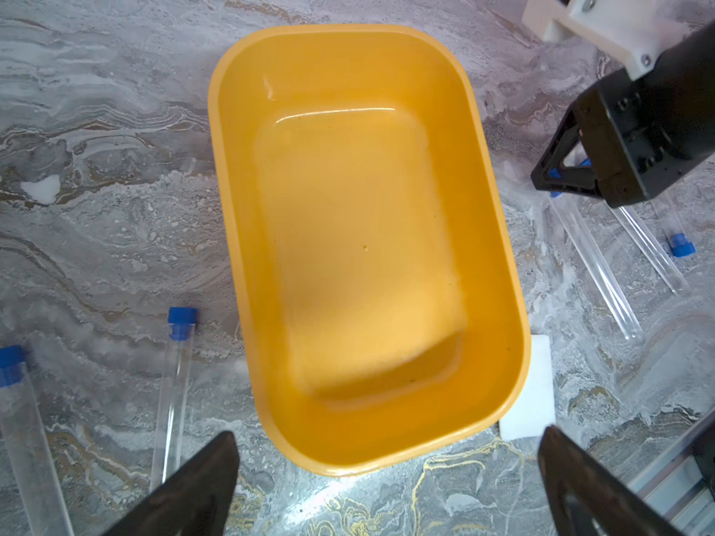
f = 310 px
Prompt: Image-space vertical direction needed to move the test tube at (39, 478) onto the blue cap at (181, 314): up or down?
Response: Up.

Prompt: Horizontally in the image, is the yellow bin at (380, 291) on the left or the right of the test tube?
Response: Right.

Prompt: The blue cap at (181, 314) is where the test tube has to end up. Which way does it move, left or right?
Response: Right.

